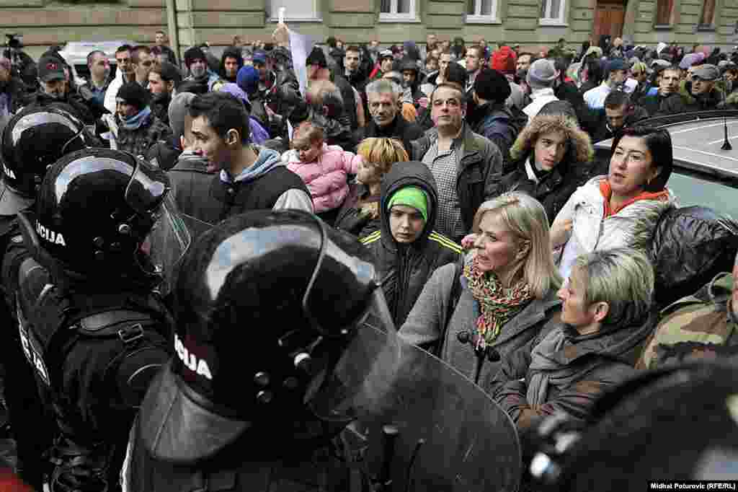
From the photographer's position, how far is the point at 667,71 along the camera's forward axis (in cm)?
645

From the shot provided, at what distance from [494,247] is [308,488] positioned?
1.37 metres

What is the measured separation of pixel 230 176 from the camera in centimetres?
313

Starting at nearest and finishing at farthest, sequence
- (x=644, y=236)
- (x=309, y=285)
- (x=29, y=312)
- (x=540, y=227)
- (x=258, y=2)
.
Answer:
(x=309, y=285), (x=29, y=312), (x=540, y=227), (x=644, y=236), (x=258, y=2)

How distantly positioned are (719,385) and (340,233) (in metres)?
0.88

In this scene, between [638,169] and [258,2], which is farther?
[258,2]

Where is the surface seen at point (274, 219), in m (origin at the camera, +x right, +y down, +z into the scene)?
(-0.20, -0.06, 1.29)

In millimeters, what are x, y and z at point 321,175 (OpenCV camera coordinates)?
(-324, -483, 4145)

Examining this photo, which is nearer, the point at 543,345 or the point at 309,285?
the point at 309,285

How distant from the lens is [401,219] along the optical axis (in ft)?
9.57

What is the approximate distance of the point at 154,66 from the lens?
6871 mm

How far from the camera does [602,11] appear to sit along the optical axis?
74.5 feet

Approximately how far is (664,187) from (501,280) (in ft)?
4.16

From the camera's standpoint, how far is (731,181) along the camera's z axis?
3.29 meters

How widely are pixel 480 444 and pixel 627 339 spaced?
2.77ft

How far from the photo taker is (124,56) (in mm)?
7969

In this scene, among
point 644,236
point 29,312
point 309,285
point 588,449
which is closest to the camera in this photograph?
point 588,449

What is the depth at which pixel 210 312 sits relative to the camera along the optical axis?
1240 millimetres

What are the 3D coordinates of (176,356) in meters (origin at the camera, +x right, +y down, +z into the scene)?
(-0.43, 0.25, 1.36)

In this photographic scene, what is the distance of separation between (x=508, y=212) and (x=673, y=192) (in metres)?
1.55

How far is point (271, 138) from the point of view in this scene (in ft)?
19.7

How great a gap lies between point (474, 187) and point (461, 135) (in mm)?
390

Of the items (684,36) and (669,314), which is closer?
(669,314)
